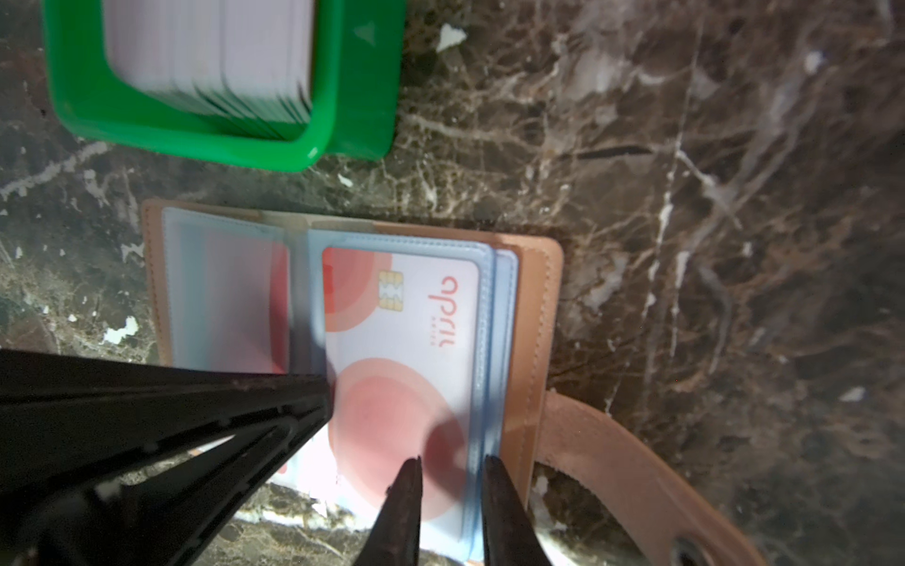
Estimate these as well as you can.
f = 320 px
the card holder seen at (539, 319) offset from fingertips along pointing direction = 0.013 m
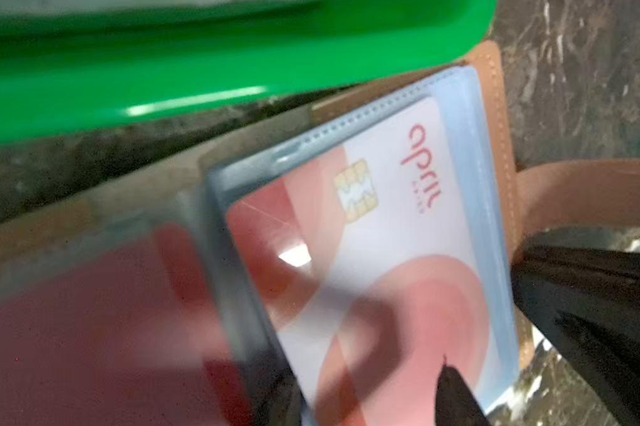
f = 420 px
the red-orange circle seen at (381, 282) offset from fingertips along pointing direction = 0.013 m
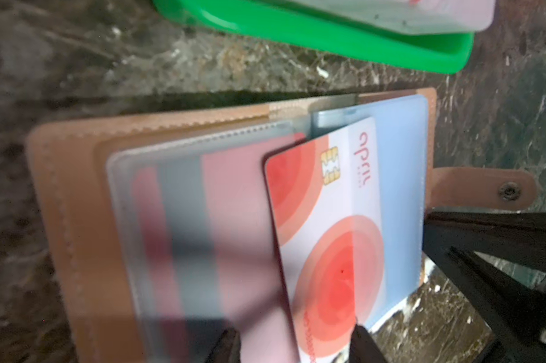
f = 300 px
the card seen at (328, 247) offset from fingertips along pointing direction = 0.026 m
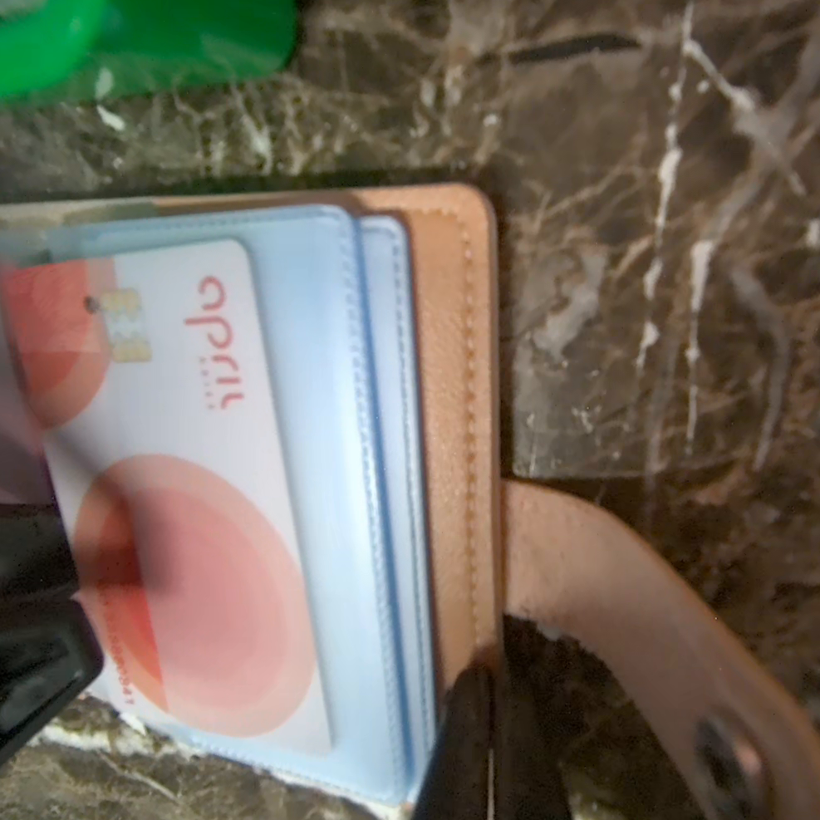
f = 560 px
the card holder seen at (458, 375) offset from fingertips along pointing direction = 0.009 m
